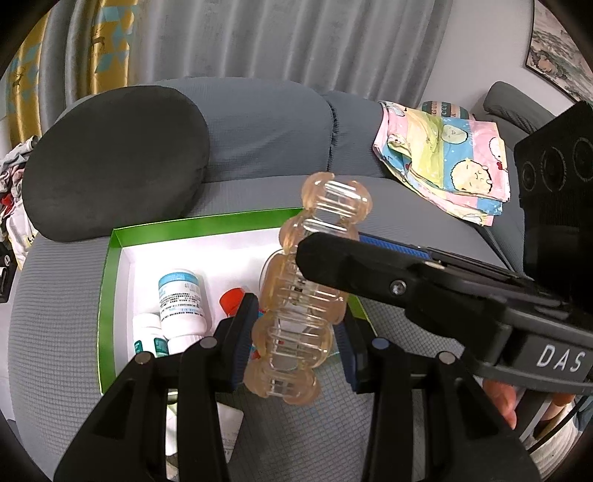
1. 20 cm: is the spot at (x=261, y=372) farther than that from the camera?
no
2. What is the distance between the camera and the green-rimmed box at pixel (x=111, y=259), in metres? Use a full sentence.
From the lens, the green-rimmed box at pixel (x=111, y=259) is about 0.199 m away.
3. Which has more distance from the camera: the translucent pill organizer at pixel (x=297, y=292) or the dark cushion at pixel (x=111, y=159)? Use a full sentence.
Out of the dark cushion at pixel (x=111, y=159) and the translucent pill organizer at pixel (x=297, y=292), the one further from the camera is the dark cushion.
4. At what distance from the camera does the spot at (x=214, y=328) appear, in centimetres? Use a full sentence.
The depth of the spot at (x=214, y=328) is 23.9 cm.
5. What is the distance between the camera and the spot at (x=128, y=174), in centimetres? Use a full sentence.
The spot at (x=128, y=174) appears at a camera distance of 26.3 cm.
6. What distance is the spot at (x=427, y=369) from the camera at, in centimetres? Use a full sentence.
The spot at (x=427, y=369) appears at a camera distance of 6.3 cm.
